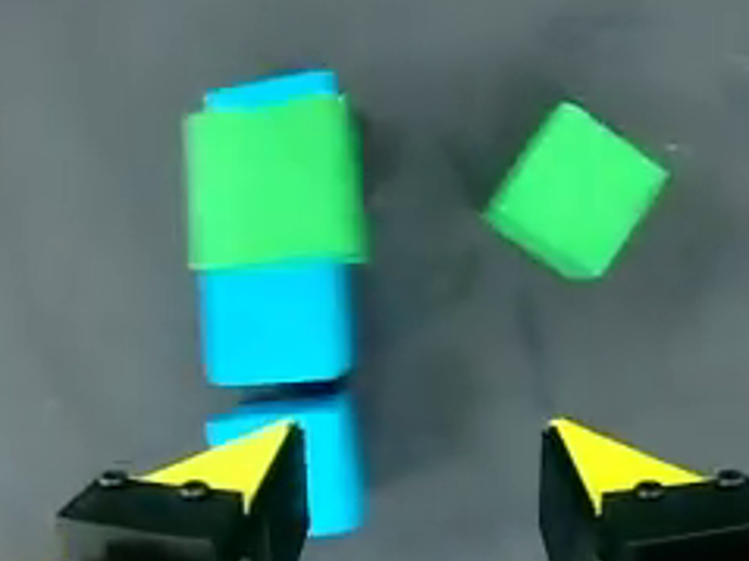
Toward the blue cube @ (324, 418) in the image: is the small green cube @ (575, 195) moved up or down?
Options: up | down
down

Going by the photo, to move the small green cube @ (575, 195) to where the blue cube @ (324, 418) is, would you go right or left?
Options: left | right
left

Fingers open to 7 cm. Is the small green cube @ (575, 195) narrow enough for them?
Options: Yes | No
Yes

